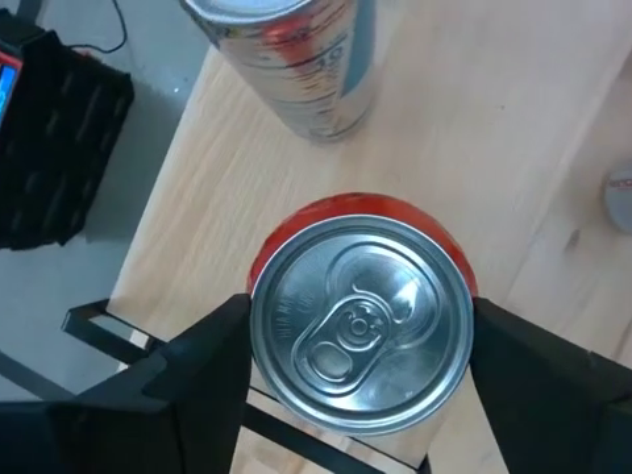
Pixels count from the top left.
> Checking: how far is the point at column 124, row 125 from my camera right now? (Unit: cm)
125.3
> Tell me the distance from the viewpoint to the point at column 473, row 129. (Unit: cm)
21.3
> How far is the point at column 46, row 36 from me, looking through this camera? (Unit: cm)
89.8
